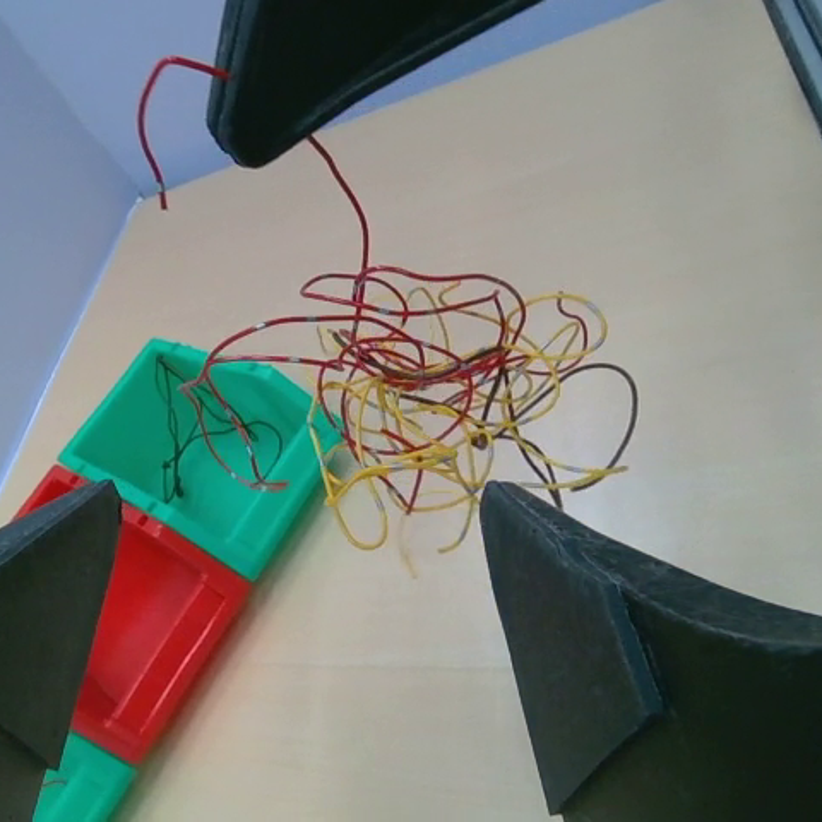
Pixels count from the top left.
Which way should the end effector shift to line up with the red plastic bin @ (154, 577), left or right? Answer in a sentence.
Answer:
To reach the red plastic bin @ (154, 577), the hand has to go left.
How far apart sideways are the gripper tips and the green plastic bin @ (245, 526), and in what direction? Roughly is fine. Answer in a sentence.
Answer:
The sideways correction needed to align the end effector with the green plastic bin @ (245, 526) is 43 mm left.
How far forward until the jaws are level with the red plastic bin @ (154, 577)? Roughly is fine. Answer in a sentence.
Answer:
The forward offset of the red plastic bin @ (154, 577) from the gripper's fingertips along the gripper's axis is 135 mm.
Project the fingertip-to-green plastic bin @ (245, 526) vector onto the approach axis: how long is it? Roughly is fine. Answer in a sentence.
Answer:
Looking down the gripper's axis, the fingertips are behind the green plastic bin @ (245, 526) by 130 mm.
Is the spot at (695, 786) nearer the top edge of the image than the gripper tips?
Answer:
No.
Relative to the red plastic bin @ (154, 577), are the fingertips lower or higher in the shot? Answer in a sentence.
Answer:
The fingertips are higher in the shot.
